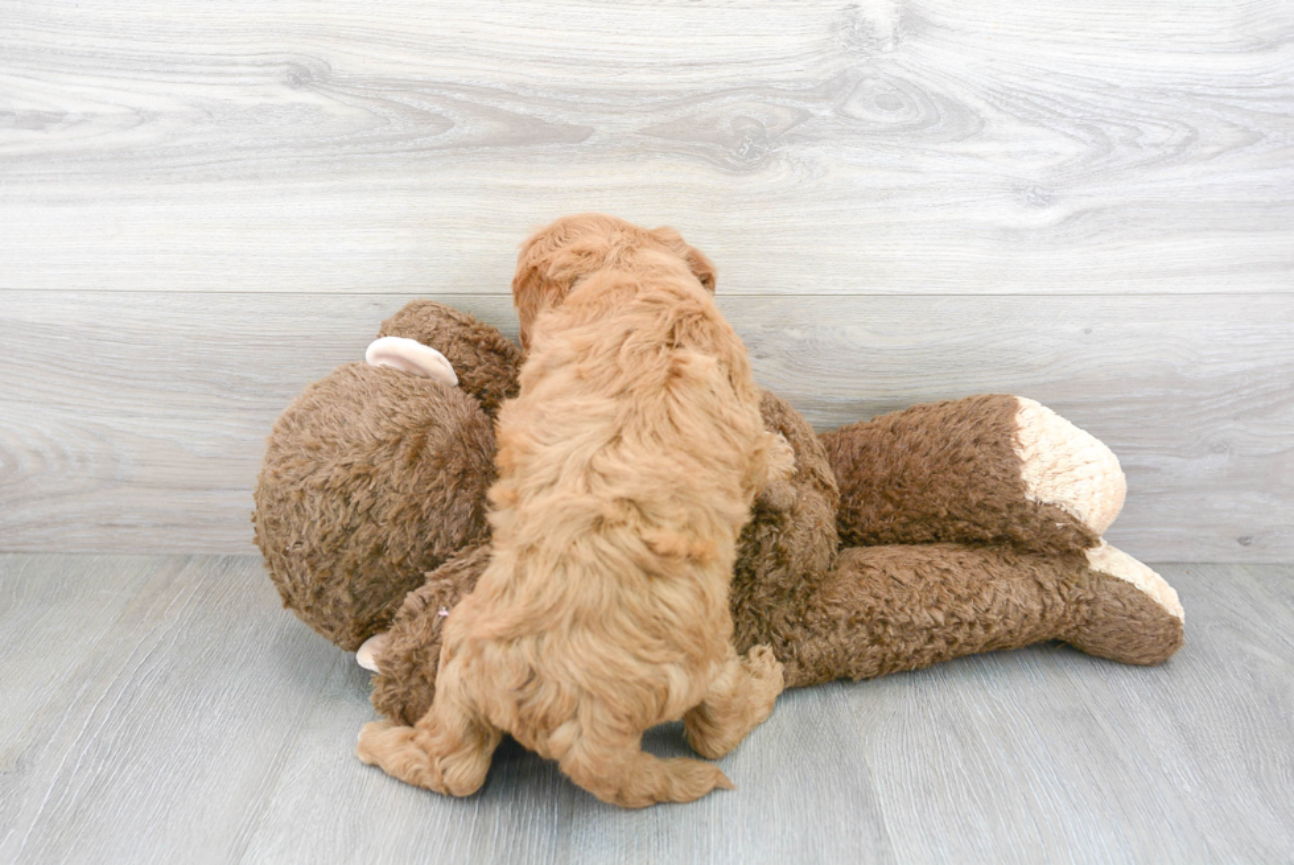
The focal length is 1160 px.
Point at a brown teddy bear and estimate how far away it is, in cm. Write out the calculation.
Position in the image: (807, 539)
Opposite edges: (259, 486), (1177, 598)
Span in pixels = √((1177 − 259)² + (598 − 486)²) = 925 px
Physical span ≈ 59.8 cm
Distance = focal length × physical span ÷ span in pixels = 1160 × 59.8 ÷ 925 = 75.0 cm
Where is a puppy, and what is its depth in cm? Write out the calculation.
Position in the image: (606, 532)
Opposite edges: (571, 778), (658, 231)
Span in pixels = √((658 − 571)² + (778 − 231)²) = 554 px
Physical span ≈ 29.2 cm
Distance = focal length × physical span ÷ span in pixels = 1160 × 29.2 ÷ 554 = 61.1 cm
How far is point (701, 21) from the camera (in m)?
0.77
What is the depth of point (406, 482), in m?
0.70
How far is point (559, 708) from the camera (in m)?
0.59
